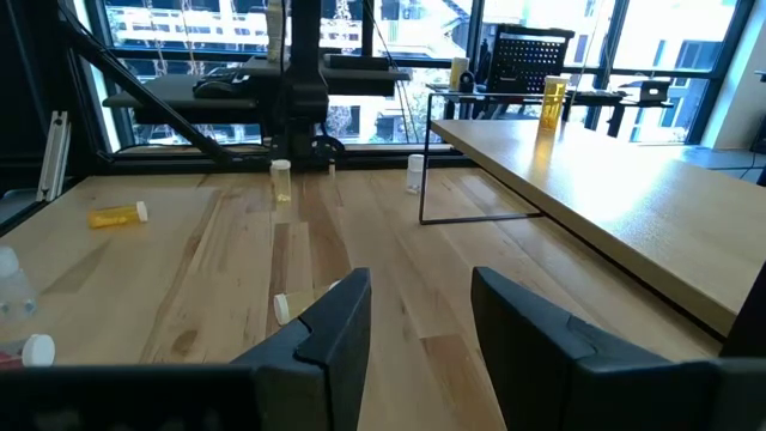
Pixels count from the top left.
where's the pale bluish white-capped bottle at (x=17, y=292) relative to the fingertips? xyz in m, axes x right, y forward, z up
[-0.330, 0.218, -0.046]

